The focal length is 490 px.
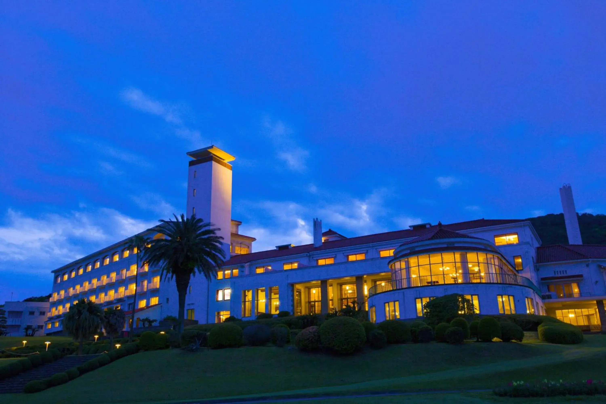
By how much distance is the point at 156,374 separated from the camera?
3011 cm

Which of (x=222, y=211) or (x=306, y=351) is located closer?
(x=306, y=351)

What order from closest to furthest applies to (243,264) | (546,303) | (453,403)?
(453,403), (546,303), (243,264)

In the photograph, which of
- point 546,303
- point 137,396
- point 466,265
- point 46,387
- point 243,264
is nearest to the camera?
point 137,396

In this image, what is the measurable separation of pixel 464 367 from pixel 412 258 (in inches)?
750

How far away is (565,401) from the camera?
51.0 feet

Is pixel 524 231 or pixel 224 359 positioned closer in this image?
pixel 224 359

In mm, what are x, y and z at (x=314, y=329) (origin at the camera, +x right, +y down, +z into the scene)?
(736, 8242, 31500)

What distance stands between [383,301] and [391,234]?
20.4 m

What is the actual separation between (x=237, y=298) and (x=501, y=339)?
142 ft

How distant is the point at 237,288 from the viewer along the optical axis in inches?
2707

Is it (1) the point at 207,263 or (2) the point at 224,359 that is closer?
(2) the point at 224,359

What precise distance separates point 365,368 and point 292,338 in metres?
9.20

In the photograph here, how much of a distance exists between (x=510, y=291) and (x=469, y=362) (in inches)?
676

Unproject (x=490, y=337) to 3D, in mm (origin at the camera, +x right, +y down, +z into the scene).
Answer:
(11830, 8550, 30734)

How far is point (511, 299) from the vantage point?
42.0 metres

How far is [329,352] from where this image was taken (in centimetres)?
3067

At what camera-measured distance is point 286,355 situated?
102 ft

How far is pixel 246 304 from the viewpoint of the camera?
67.9 meters

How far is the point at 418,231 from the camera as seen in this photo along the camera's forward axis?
6262 centimetres

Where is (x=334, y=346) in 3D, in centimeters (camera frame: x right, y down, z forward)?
(190, 882, 2989)

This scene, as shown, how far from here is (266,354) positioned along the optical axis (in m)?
31.6

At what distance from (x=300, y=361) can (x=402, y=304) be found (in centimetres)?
1661
